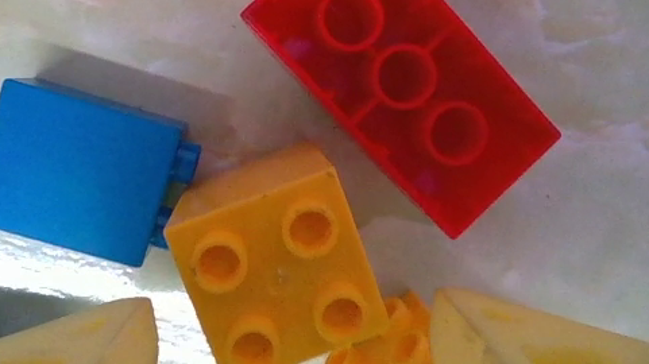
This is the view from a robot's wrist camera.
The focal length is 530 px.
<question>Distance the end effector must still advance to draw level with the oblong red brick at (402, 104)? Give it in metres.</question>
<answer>Around 0.029 metres to go.</answer>
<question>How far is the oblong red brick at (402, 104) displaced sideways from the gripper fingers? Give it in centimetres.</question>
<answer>2.3 centimetres right.</answer>
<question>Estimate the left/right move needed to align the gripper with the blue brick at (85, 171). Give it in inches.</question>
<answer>It's 1.7 inches left.</answer>
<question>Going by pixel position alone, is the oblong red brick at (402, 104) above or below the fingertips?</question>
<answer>In the image, the oblong red brick at (402, 104) is above the fingertips.</answer>
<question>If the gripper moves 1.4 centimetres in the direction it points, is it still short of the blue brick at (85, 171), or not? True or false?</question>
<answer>True</answer>
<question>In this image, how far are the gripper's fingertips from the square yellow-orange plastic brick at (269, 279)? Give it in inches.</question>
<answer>Estimated at 0.3 inches.</answer>
